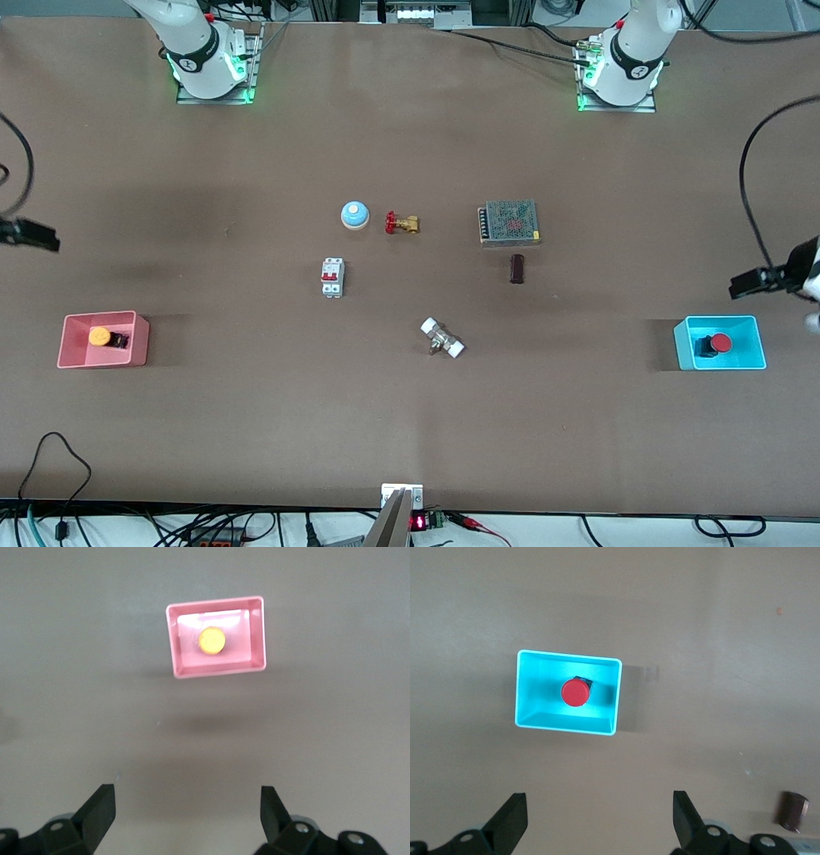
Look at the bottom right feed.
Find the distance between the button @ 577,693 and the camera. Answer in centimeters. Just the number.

33.5

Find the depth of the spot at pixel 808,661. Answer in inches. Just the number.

16.0

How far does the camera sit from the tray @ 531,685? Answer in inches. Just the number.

15.0

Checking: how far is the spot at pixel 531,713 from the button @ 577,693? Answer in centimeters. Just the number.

10.4

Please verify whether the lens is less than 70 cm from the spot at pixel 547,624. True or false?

True

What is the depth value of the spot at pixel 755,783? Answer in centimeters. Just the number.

43.7

